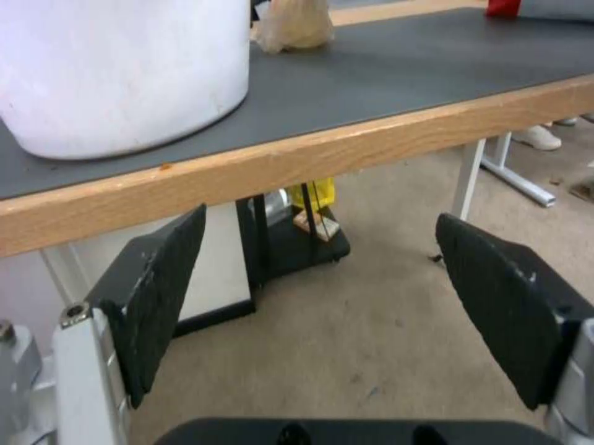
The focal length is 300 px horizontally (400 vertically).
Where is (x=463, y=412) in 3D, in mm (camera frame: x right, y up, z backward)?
(475, -401, -846)

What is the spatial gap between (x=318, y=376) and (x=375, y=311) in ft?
0.970

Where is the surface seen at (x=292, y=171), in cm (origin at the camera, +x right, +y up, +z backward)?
(-0.2, 2.9, -21.6)

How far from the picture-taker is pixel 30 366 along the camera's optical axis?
7.5 cm

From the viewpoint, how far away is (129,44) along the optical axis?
175mm

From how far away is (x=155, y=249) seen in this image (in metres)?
0.096

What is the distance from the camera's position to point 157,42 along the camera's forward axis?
0.182 metres

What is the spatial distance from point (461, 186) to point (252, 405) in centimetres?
94.2

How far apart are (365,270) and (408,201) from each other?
19.60 inches

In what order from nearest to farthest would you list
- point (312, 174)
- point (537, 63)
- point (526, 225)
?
point (312, 174), point (537, 63), point (526, 225)

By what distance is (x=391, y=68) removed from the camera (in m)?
0.326

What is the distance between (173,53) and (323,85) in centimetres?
15.0

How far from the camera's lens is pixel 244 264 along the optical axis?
1.104 meters

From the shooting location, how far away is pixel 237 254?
108.6 centimetres

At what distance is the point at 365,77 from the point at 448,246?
228 mm

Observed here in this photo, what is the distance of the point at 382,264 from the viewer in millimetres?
1271

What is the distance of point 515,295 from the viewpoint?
84 millimetres

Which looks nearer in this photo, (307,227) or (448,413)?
(448,413)

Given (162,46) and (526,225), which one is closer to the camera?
(162,46)

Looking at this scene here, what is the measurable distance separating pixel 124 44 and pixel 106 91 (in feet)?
0.084

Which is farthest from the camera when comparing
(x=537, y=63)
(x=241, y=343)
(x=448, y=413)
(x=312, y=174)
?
(x=241, y=343)

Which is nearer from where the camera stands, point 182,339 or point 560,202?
point 182,339

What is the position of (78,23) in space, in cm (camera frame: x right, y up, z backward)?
(-11.8, 8.2, -16.2)
